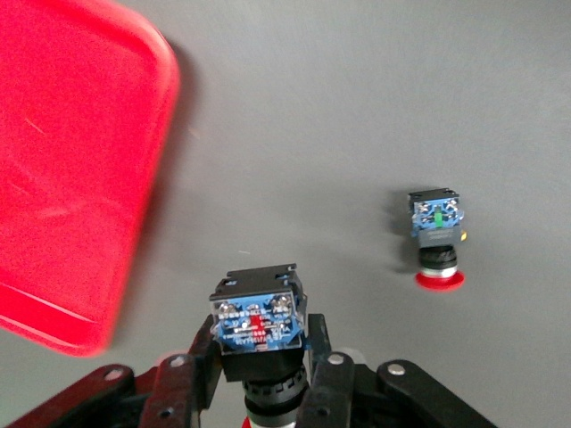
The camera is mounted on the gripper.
For the surface at (479, 263) versus the red button near (257, 323), the deeper object is the surface at (479, 263).
In camera coordinates, the surface at (490, 62) has a depth of 24.6 cm.
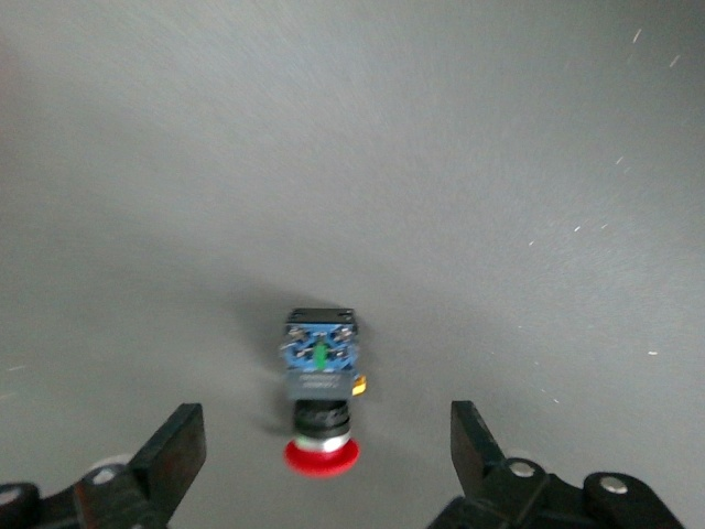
In camera coordinates, the red button near (321, 454) has a depth of 21.4 cm.
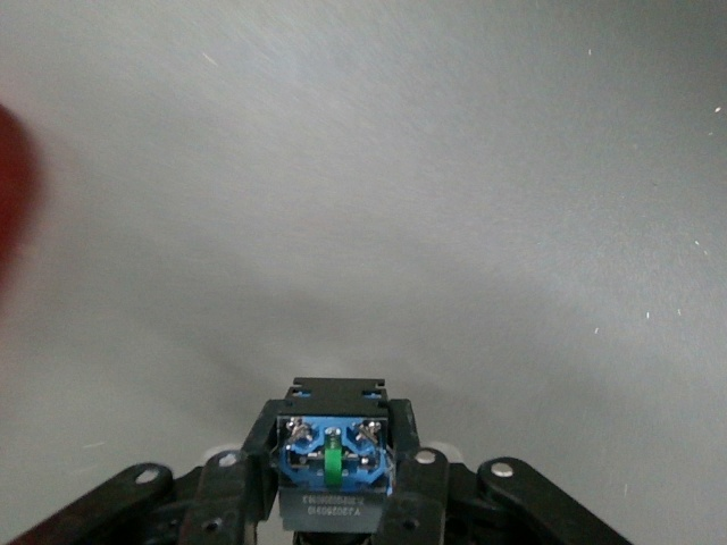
In camera coordinates, the surface at (560, 514) has a depth of 9.3 cm.
